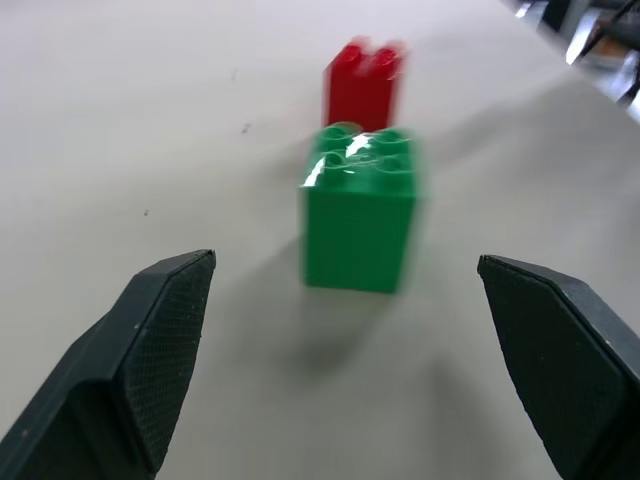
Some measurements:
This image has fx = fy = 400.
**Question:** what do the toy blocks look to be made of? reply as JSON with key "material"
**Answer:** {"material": "plastic"}

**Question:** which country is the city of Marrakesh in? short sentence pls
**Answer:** Marrakesh is in Morocco.

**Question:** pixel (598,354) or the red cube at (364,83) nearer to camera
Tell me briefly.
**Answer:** Pretty sure it's pixel (598,354).

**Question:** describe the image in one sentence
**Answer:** A green toy building block and a red one behind it sit on a pale surface, with two dark gripper fingers in the foreground.

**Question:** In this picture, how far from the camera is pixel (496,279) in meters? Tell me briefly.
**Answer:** Depth: 0.095 m.

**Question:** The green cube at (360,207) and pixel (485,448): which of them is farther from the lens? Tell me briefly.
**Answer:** The green cube at (360,207) is the farther one.

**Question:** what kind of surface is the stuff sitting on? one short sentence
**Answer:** It's a smooth, whitish-grey tabletop with a few small specks.

